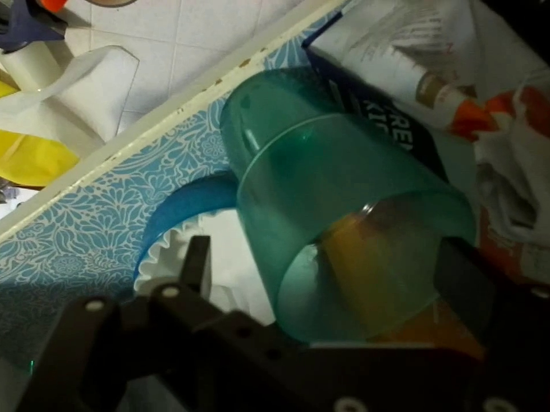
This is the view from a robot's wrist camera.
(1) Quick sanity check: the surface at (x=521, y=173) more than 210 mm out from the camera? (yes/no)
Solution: No
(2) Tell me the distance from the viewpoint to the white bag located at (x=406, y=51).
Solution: 182 mm
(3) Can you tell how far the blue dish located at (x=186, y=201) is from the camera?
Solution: 257 mm
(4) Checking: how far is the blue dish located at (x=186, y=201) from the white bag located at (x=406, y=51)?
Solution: 147 mm
